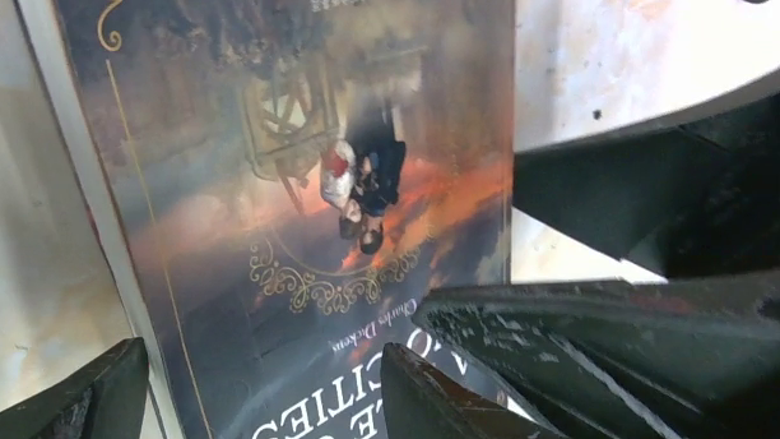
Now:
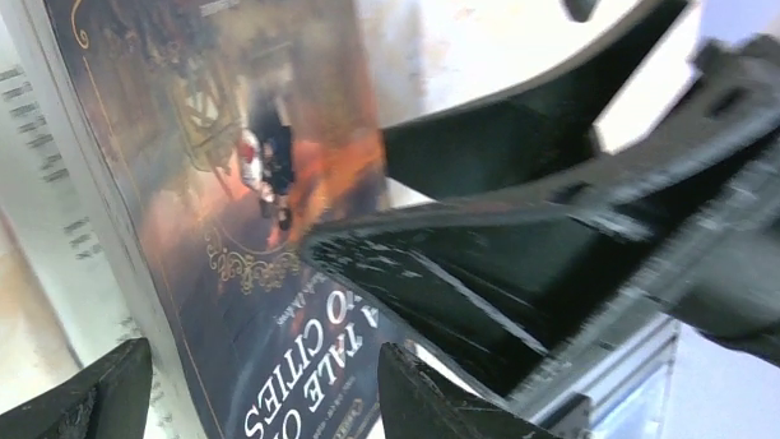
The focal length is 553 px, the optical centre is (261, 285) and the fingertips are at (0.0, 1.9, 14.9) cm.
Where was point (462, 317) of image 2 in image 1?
[606, 411]
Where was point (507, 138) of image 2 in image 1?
[671, 171]
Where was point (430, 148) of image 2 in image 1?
[569, 177]
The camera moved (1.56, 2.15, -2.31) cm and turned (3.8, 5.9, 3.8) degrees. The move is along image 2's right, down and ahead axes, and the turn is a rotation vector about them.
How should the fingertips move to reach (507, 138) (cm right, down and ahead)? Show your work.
Same point in image 1: (671, 171)
Lens distortion: small
Without the rotation = (671, 171) rotated by (-3.8, -5.9, -3.8) degrees = (578, 192)
Disparity in x = 578 - 507 = 71 px
Pixels from centre = 578 - 261 = 317 px
Depth = (focal length × move right - pixels from centre × move ahead) / disparity = (553 × 1.56 - 317 × (-2.31)) / 71 = (862.68 - (-732.27)) / 71 = 1594.95 / 71 = 22.5 cm
Right of the camera = (x - centre x) × depth / focal length = (507 - 261) × 22.5 / 553 = 10.0 cm
Down from the camera = (y - centre y) × depth / focal length = (138 - 285) × 22.5 / 553 = -6.0 cm
From the fingertips = (right, down, depth) - fingertips = (10.0, -6.0, 22.5) - (0.0, 1.9, 14.9) = (10.0, -7.9, 7.6) cm
If I closed now, would that point be between the fingertips? no
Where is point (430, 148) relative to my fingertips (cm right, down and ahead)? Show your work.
Same point in image 1: (569, 177)
Lens distortion: small
Without the rotation = (569, 177) rotated by (-3.8, -5.9, -3.8) degrees = (489, 202)
Disparity in x = 489 - 430 = 59 px
Pixels from centre = 489 - 261 = 228 px
Depth = (focal length × move right - pixels from centre × move ahead) / disparity = (553 × 1.56 - 228 × (-2.31)) / 59 = (862.68 - (-526.68)) / 59 = 1389.36 / 59 = 23.5 cm
Right of the camera = (x - centre x) × depth / focal length = (430 - 261) × 23.5 / 553 = 7.2 cm
Down from the camera = (y - centre y) × depth / focal length = (148 - 285) × 23.5 / 553 = -5.8 cm
From the fingertips = (right, down, depth) - fingertips = (7.2, -5.8, 23.5) - (0.0, 1.9, 14.9) = (7.2, -7.7, 8.6) cm
If I closed now, would that point be between the fingertips? no
